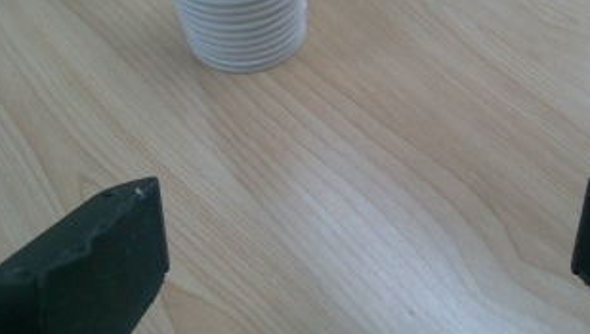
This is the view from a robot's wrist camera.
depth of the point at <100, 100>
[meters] 0.239 metres
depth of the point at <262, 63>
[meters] 0.239 metres
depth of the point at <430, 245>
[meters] 0.184 metres
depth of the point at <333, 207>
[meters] 0.197 metres
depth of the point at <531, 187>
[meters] 0.195 metres
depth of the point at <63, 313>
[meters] 0.062 metres
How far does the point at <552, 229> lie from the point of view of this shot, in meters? 0.183 metres
